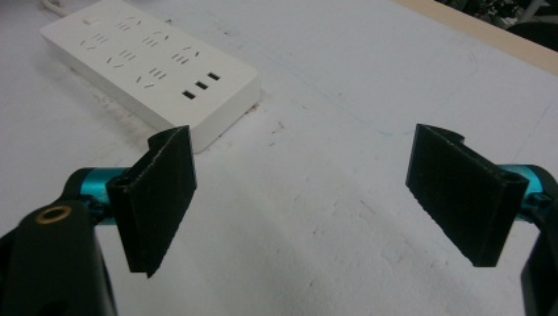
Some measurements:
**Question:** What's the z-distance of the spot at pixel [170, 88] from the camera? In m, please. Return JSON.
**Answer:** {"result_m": 0.230}

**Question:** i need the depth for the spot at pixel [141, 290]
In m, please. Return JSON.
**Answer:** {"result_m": 0.171}

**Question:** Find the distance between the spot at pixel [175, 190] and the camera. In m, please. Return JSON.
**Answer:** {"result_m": 0.095}

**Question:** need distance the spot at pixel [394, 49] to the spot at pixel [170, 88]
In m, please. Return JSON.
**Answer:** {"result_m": 0.236}

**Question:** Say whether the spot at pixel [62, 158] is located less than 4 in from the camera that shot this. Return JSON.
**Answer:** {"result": false}

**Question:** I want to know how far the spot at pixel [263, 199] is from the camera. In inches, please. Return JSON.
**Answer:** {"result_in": 8.1}

